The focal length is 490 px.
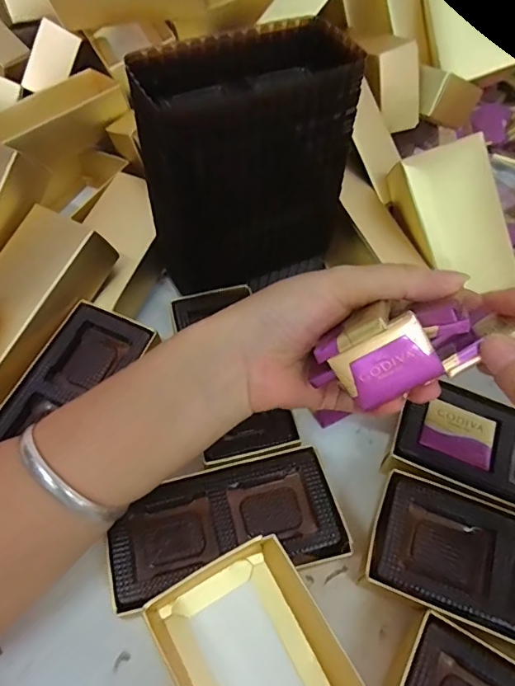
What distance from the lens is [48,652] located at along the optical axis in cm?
23.7

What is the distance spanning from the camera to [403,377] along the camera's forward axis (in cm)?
20.7

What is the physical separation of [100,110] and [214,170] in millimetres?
174

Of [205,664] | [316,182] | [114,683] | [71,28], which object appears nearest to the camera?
[205,664]

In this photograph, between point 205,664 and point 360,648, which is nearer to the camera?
point 205,664

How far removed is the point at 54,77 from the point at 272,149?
243mm

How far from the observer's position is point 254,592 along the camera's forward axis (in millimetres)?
223

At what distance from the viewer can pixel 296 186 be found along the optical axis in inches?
11.41

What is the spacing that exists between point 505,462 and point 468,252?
134 mm

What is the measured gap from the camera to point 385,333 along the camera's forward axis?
0.197m

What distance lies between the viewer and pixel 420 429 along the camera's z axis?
275 mm

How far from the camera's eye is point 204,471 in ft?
0.845

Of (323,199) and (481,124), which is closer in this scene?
(323,199)

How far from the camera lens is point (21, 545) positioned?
19.9 centimetres

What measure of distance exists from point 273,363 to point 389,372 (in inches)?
1.98

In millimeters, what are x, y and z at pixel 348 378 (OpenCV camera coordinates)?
(39, 15, 207)

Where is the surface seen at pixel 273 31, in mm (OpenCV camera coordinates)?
(9, -171, 269)

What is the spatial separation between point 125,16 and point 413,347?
1.205ft

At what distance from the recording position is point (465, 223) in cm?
31.6

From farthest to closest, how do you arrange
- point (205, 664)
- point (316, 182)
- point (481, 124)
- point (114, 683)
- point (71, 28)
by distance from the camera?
point (481, 124) > point (71, 28) > point (316, 182) > point (114, 683) > point (205, 664)

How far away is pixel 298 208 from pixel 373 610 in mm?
230

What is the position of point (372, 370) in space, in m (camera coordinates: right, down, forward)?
(0.048, 0.012, 0.205)

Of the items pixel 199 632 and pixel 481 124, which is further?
pixel 481 124
